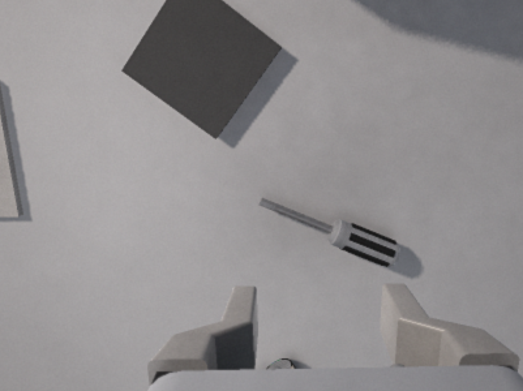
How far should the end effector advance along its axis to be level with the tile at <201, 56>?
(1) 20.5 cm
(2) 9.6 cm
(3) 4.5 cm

(2)

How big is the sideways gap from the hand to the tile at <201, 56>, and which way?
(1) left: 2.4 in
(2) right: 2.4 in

(1)

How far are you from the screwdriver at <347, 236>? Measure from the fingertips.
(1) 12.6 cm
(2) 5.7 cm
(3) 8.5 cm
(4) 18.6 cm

(3)

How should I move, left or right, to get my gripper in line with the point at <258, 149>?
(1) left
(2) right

(1)

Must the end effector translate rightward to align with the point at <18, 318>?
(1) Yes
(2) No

(2)

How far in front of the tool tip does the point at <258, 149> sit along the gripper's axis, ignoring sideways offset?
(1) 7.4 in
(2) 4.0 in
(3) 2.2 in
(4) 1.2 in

(2)

